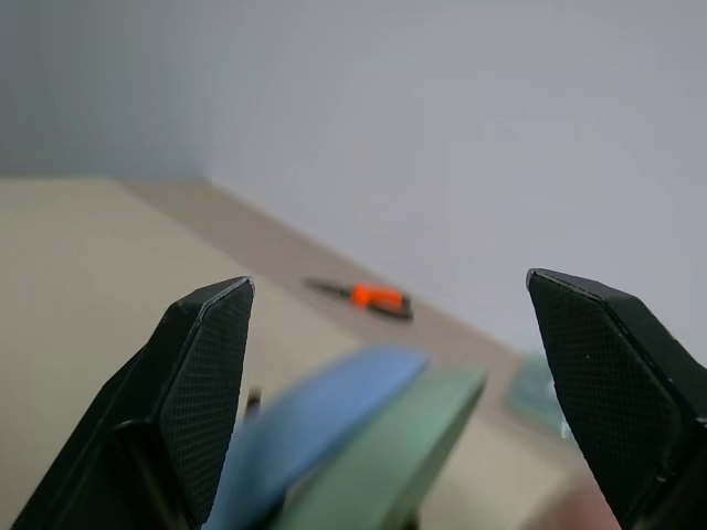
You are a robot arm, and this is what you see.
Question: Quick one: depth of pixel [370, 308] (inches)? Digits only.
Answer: 23.7

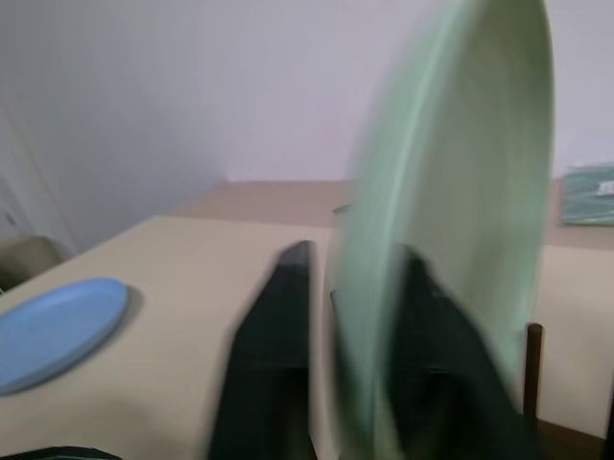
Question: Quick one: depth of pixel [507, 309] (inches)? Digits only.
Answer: 7.3

